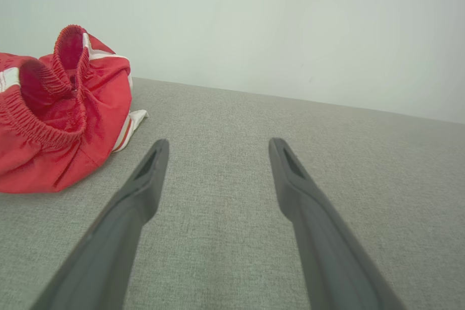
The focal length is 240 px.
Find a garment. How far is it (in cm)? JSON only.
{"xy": [11, 120], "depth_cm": 18.0}
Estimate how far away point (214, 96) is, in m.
0.43
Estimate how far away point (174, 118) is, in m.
0.35
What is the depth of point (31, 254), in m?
0.18
